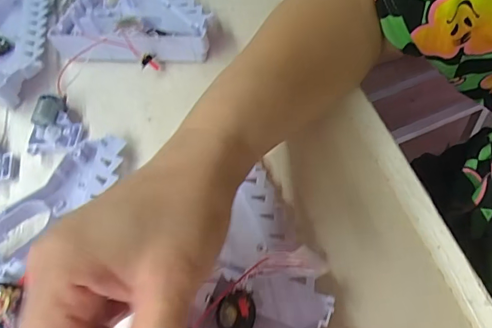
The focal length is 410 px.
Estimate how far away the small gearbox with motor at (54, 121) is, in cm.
32.2
